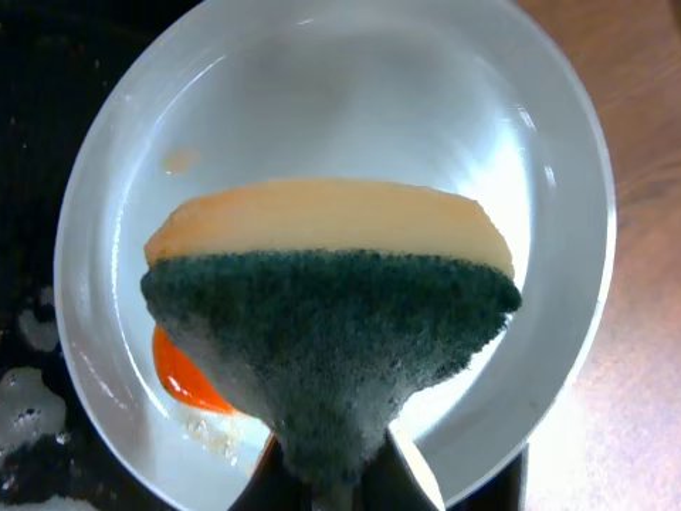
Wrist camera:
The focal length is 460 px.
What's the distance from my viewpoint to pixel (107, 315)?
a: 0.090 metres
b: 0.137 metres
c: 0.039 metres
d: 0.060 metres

b

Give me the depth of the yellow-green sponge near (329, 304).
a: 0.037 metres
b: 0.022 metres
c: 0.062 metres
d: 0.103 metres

c

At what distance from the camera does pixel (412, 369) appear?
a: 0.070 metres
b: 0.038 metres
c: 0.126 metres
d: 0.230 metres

a

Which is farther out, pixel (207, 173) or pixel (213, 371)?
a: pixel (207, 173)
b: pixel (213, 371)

a

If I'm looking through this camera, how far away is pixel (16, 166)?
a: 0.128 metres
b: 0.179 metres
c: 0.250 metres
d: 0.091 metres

a

